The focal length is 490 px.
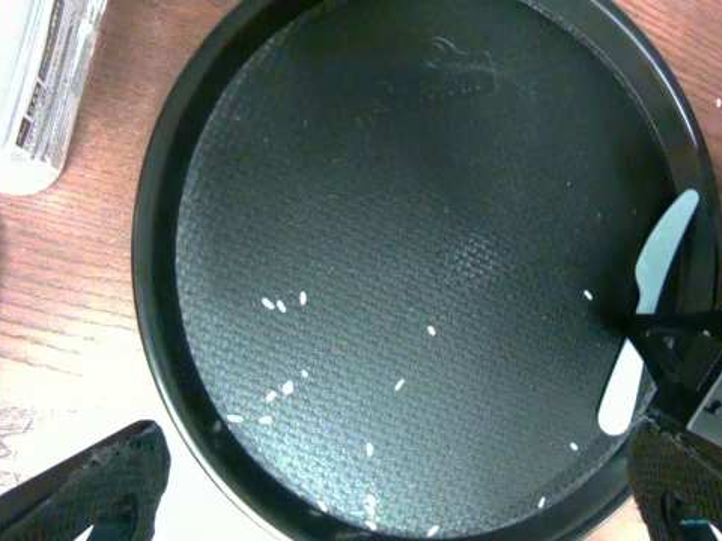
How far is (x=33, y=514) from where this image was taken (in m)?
0.065

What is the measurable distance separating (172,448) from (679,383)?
0.250 metres

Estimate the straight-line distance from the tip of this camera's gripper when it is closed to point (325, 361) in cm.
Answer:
16.8

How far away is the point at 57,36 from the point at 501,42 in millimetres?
229

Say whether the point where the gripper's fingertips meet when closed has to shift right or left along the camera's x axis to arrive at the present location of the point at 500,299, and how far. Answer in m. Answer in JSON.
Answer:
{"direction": "right", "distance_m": 0.077}

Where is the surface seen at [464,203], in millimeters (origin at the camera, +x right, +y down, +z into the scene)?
(61, -39, 282)

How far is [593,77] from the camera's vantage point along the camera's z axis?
1.009 ft

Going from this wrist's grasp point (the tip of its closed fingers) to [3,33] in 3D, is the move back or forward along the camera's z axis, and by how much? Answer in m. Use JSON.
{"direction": "forward", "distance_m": 0.048}

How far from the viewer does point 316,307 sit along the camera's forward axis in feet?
0.852

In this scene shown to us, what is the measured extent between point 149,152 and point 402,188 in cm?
12.7

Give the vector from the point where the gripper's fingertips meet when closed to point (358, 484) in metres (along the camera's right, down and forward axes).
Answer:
(-0.007, 0.082, 0.169)

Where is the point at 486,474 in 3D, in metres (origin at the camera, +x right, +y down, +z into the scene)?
(0.075, 0.121, 0.284)

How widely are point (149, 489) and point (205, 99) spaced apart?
197 millimetres

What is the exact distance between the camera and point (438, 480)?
276mm

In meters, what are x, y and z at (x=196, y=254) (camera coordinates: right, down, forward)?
(-0.080, -0.008, 0.245)

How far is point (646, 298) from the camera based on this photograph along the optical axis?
0.313 meters

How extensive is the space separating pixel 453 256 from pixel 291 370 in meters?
0.110

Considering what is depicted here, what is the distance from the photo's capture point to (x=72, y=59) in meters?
0.201

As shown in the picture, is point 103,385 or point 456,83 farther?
point 456,83

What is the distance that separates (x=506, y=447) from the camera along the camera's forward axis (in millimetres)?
288

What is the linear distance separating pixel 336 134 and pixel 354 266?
0.071 meters

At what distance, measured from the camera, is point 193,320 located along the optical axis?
0.244 m

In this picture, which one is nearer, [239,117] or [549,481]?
[239,117]

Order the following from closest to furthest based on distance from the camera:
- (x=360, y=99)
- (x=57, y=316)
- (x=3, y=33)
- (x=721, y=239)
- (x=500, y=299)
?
1. (x=3, y=33)
2. (x=57, y=316)
3. (x=360, y=99)
4. (x=500, y=299)
5. (x=721, y=239)

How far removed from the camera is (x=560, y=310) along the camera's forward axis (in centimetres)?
29.9

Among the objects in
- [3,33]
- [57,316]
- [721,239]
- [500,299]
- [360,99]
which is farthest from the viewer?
[721,239]
